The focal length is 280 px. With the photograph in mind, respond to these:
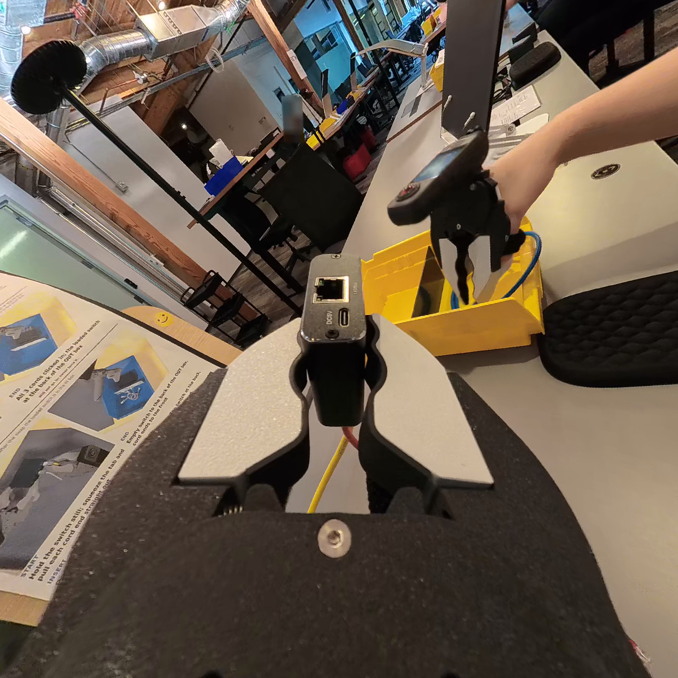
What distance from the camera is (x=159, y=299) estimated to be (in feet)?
12.439

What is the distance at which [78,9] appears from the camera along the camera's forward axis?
2628 mm

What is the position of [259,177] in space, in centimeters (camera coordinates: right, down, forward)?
(-66.4, -134.4, 237.1)

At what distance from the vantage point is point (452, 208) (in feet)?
1.047

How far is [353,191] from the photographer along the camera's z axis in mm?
1591

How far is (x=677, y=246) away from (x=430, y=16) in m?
4.291

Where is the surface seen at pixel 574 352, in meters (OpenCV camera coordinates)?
(0.258, 0.015, 0.313)

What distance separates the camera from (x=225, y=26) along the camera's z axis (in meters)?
4.445

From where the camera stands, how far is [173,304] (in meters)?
3.928

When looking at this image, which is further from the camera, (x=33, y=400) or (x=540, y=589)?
(x=33, y=400)

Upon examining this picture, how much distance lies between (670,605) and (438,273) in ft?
1.482

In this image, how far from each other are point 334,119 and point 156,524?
5028 mm

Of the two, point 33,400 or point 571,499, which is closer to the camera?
point 571,499

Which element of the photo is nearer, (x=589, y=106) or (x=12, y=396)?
(x=589, y=106)

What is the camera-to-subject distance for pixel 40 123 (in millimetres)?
2643

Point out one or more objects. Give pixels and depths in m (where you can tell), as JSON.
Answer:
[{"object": "red cord", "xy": [350, 438]}, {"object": "printed instruction sheet", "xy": [73, 403], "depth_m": 0.336}, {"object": "dark grey switch", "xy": [332, 293], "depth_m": 0.112}, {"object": "yellow cord", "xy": [330, 473]}, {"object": "bin", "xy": [477, 326], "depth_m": 0.356}, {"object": "blue cord", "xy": [531, 264]}]

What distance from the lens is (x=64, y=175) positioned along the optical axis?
2.239 metres

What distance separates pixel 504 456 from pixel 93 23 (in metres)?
5.843
